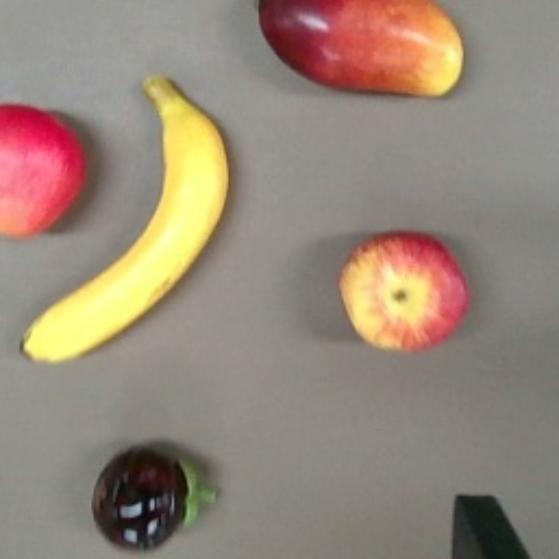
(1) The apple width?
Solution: Approx. 7.2 cm.
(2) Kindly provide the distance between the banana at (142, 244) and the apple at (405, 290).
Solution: Approx. 15.8 cm.
